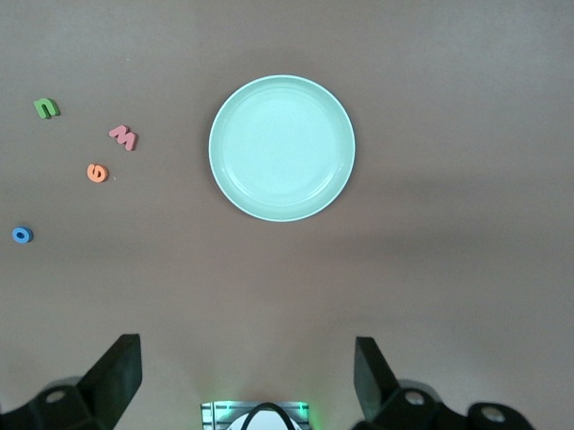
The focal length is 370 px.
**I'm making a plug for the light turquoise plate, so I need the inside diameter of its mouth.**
0.188 meters

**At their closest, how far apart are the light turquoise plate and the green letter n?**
0.209 meters

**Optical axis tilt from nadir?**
19 deg

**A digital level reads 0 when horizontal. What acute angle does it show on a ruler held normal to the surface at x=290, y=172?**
89 deg

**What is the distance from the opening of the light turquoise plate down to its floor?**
0.019 meters

